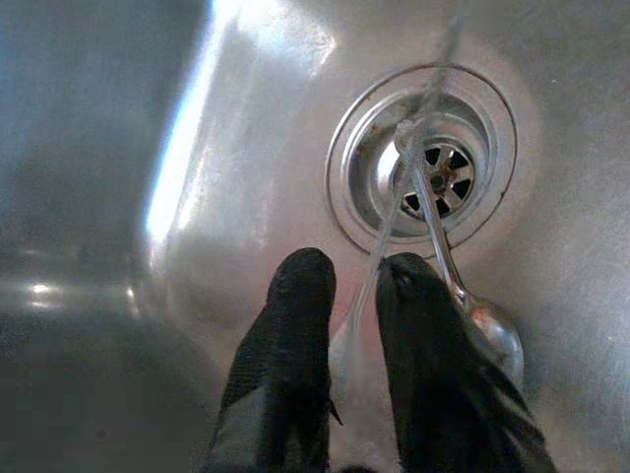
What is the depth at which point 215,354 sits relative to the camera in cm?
24.5

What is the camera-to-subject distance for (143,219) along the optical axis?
276mm

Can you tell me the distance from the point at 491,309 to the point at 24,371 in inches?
9.01

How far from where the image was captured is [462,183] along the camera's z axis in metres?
0.200

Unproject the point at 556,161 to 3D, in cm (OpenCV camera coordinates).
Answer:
(9.9, -3.2, 16.3)

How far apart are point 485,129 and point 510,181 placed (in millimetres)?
30

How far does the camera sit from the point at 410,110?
0.720ft

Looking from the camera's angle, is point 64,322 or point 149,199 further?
point 149,199

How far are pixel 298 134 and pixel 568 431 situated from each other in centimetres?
20.1

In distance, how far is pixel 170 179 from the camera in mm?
280

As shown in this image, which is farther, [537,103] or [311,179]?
[311,179]

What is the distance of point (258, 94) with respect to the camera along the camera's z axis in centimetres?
26.2

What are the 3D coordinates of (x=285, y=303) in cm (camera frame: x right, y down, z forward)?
(-0.6, 1.2, 7.3)

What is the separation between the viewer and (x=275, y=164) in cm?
25.5

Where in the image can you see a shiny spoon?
[471, 313]

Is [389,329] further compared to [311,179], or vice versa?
[311,179]

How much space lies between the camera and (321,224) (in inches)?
9.58
